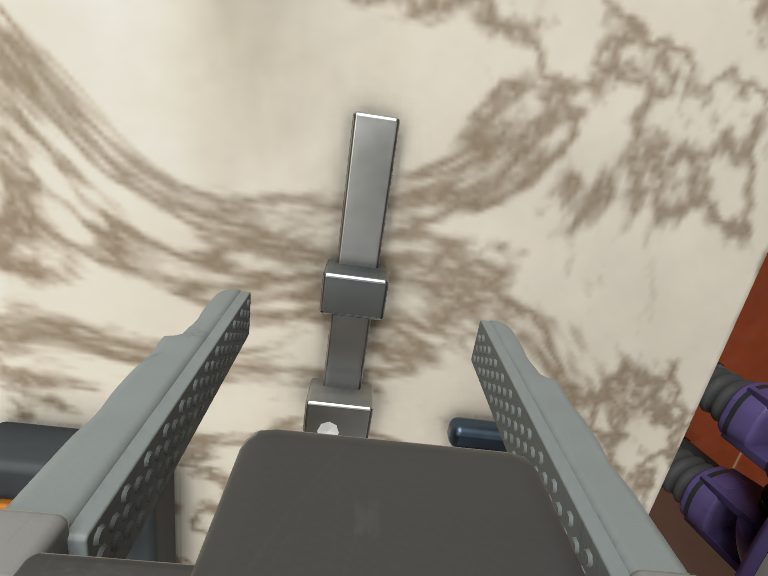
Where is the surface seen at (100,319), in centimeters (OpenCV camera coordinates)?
(-21.2, 2.4, 34.9)

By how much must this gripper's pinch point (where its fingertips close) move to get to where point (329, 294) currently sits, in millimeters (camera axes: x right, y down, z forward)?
(-29, -10, 140)

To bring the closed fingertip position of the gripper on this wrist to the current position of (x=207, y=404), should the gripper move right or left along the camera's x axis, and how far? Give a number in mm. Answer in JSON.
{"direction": "left", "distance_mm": 40}

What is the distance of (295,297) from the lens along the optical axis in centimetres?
34.5

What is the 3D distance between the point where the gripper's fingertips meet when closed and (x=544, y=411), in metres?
0.07

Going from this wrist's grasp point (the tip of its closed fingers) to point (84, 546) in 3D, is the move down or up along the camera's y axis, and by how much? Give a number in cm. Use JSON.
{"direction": "down", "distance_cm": 2.4}

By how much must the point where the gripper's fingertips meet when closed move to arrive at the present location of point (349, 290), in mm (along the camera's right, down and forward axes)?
(-16, -12, 140)

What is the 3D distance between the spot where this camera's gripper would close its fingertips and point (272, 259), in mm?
185

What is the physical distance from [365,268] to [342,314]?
36mm

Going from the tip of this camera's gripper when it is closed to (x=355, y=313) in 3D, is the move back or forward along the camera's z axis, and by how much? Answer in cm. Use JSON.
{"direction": "forward", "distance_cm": 14.6}

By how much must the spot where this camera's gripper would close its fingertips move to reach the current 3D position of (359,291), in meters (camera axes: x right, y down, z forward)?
(-0.009, -0.012, 0.140)

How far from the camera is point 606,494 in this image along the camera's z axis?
91 millimetres

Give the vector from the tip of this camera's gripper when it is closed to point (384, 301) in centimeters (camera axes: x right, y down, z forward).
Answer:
(0.7, -0.5, 14.4)

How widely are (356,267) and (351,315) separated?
3.3 cm

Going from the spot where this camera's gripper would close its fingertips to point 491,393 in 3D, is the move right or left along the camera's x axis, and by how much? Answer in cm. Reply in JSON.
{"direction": "right", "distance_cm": 4.0}

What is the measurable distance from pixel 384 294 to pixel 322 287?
4.1 centimetres

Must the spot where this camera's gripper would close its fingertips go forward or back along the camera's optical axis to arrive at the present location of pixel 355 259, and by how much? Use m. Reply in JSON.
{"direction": "forward", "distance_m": 0.155}

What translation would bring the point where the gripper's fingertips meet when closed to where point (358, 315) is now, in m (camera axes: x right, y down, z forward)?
(-0.010, 0.005, 0.146)

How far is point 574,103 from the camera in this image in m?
0.30

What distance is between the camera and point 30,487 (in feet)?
0.25
